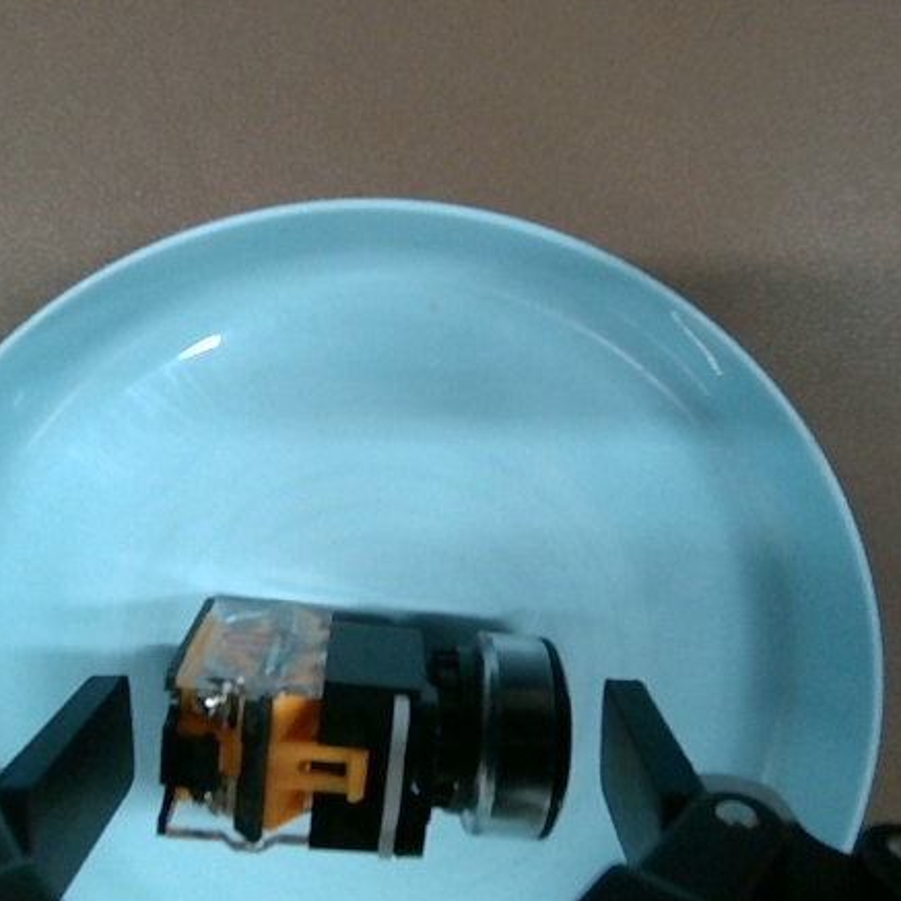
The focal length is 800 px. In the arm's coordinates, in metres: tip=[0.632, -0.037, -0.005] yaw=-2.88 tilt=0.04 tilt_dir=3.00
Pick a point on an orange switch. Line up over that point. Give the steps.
Orange switch: pixel (357, 732)
Where the gripper would land: (366, 723)
Error right in the image ≈ 0.000 m
Error up in the image ≈ 0.016 m
Image right, in the arm's axes = (cos(yaw), sin(yaw)) = (cos(-2.88), sin(-2.88)) = (-0.966, -0.259)
Image up, in the arm's axes = (-sin(yaw), cos(yaw)) = (0.259, -0.966)
Move = error right × image right + error up × image up = 0.000 × (-0.966, -0.259) + 0.016 × (0.259, -0.966) = (0.004, -0.015) m
Goal = tip + move = (0.632, -0.037) + (0.004, -0.015) = (0.636, -0.052) m
Length of the move = √(0.004² + (-0.015)²) = 0.016 m
Lined up already (within 0.02 m)? 0.016 < 0.02, so yes
